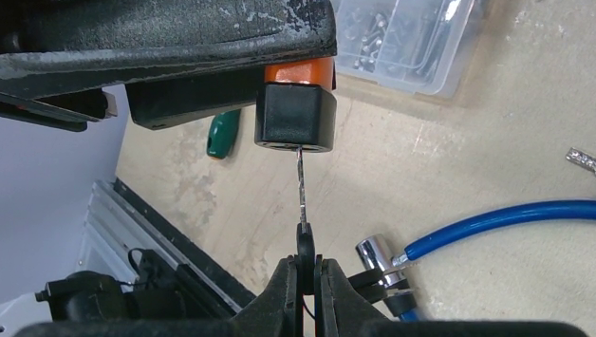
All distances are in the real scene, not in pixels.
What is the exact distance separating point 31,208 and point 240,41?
65.0cm

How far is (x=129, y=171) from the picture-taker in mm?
620

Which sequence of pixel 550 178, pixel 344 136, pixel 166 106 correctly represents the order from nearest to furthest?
pixel 166 106 → pixel 550 178 → pixel 344 136

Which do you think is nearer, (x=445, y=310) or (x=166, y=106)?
(x=166, y=106)

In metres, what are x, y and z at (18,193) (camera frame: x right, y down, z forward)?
(-0.400, 0.036, 0.603)

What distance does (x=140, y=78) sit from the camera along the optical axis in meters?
0.107

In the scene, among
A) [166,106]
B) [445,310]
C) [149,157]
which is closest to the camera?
[166,106]

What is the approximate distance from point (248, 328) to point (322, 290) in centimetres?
3.0

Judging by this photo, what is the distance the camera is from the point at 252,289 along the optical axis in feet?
1.389

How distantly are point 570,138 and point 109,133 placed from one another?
24.27 inches

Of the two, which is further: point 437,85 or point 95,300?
point 95,300

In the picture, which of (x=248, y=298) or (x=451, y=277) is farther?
(x=248, y=298)

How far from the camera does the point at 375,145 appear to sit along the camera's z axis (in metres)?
0.340

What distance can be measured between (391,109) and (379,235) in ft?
0.335

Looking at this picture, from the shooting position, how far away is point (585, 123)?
0.242 meters

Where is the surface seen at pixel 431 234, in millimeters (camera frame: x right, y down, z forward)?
(95, 47, 288)

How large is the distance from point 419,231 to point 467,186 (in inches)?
1.96

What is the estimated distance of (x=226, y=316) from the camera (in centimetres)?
43.9

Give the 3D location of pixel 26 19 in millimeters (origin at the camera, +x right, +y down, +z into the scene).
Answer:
(-66, -36, 104)

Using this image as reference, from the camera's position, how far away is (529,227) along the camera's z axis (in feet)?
0.844

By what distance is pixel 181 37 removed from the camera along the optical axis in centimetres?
10.3

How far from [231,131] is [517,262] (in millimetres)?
303

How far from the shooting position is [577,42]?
25.0cm
